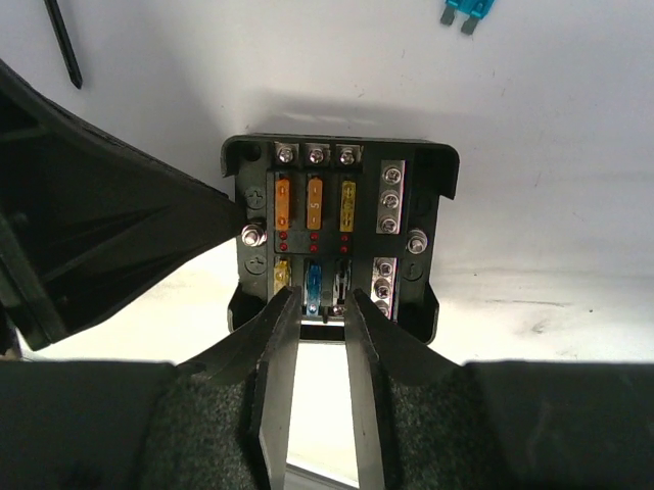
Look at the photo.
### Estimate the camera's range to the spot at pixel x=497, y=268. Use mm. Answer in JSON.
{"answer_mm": 201}

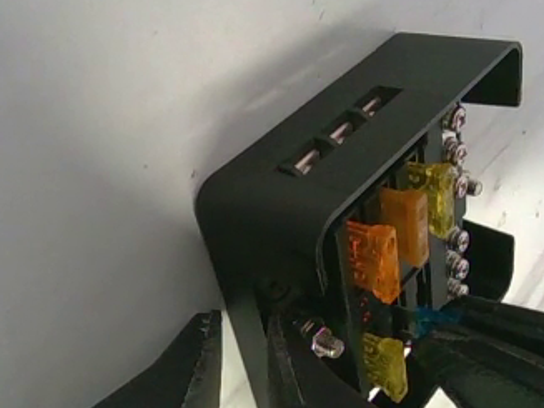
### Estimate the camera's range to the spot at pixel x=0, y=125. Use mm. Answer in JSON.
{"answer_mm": 100}

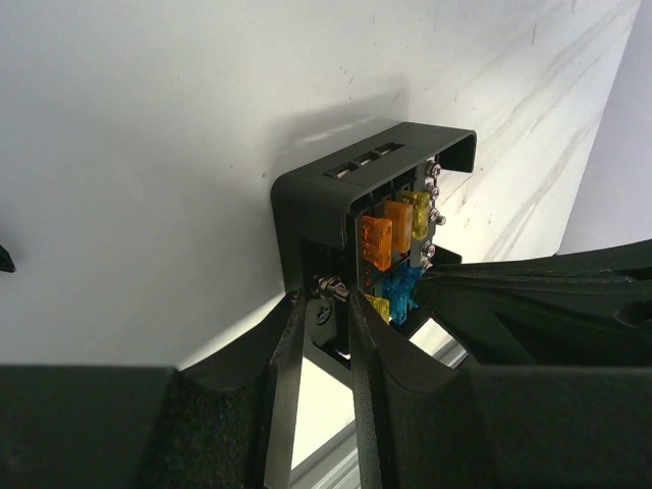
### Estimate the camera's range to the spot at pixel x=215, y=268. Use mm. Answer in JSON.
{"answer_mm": 129}

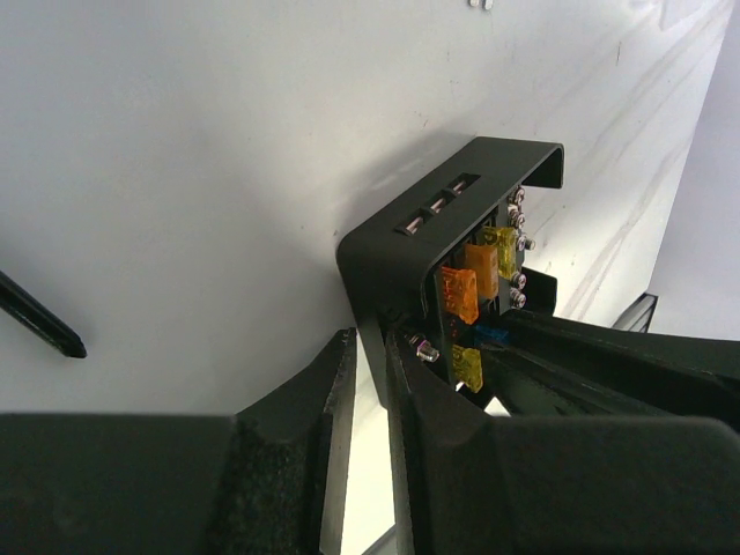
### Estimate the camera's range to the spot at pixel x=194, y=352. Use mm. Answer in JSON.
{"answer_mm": 111}

